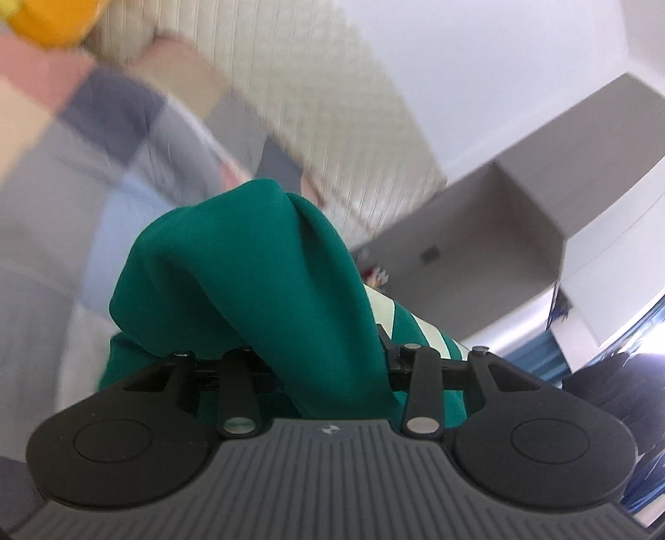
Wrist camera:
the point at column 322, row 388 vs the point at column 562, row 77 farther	The point at column 562, row 77.
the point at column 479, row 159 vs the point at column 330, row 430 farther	The point at column 479, row 159.
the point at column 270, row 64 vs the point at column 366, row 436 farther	The point at column 270, row 64.
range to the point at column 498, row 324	1.232 metres.
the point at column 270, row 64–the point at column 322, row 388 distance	0.828 metres.
